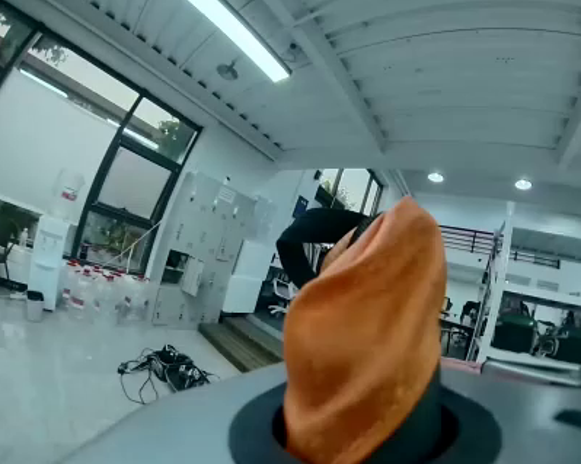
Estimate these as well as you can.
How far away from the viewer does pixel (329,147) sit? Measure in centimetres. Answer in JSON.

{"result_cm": 305.2}

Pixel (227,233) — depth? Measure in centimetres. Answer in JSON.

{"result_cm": 297.6}

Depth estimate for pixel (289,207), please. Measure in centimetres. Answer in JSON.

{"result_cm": 424.2}

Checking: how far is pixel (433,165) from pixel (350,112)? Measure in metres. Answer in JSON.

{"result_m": 1.033}

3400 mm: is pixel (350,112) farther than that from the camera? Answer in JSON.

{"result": false}

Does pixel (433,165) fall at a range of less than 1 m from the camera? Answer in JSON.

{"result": false}

